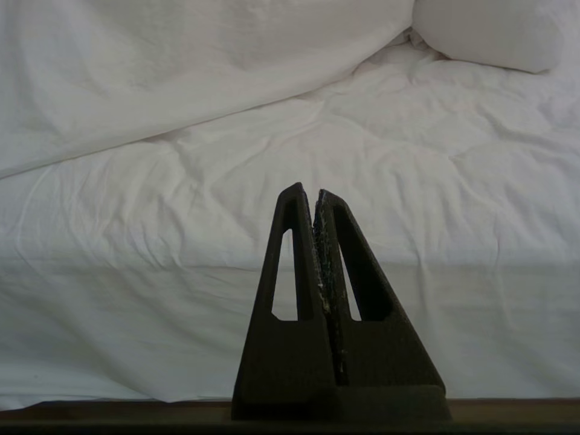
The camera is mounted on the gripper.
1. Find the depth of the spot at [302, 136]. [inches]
18.1
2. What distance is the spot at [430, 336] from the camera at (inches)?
16.2
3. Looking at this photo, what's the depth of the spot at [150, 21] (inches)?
18.4
